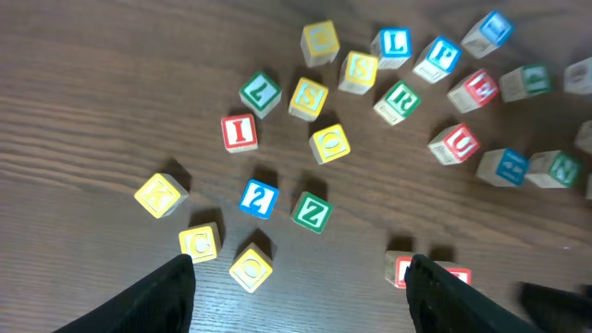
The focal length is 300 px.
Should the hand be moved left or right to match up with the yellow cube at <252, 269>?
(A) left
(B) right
(A)
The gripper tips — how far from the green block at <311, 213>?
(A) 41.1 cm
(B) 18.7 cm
(B)
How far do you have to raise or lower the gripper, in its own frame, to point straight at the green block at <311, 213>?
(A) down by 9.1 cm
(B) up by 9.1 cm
(A)
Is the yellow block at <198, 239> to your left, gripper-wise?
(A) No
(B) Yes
(B)
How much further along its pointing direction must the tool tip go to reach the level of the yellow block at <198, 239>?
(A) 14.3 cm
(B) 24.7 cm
(A)
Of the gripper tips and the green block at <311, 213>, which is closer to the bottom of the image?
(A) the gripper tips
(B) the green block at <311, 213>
(A)
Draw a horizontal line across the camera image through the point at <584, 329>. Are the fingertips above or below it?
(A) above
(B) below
(A)
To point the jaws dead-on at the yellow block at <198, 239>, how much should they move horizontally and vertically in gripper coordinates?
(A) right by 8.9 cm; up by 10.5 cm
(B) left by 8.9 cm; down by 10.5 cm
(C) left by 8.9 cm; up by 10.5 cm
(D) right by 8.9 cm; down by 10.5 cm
(B)
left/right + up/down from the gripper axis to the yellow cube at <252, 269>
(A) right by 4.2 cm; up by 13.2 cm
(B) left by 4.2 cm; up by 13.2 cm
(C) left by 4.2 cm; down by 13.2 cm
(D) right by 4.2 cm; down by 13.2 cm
(C)
